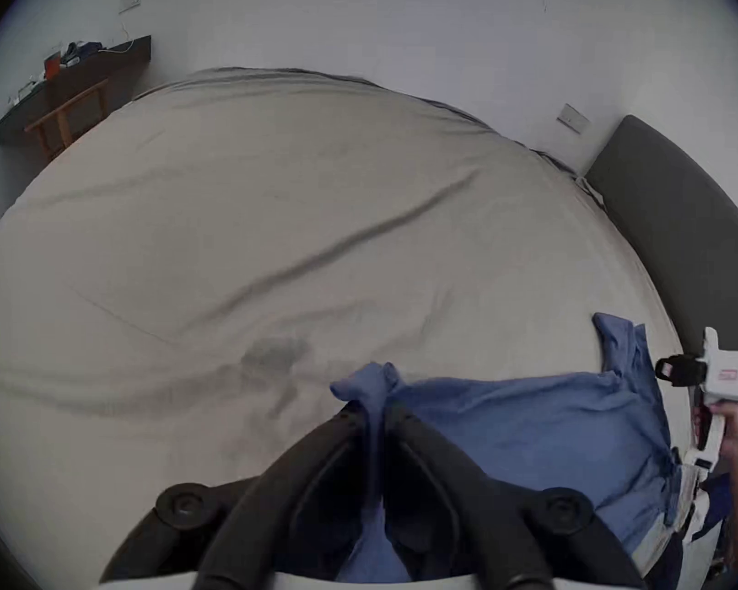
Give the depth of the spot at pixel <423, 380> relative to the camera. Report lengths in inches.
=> around 8.5 in
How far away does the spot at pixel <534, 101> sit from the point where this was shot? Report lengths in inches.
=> around 30.0 in
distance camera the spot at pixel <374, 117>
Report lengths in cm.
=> around 55.9 cm
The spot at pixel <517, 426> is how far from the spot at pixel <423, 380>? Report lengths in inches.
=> around 4.2 in
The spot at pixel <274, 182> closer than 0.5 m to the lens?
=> yes
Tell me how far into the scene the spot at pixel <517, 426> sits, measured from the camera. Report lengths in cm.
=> around 20.0 cm
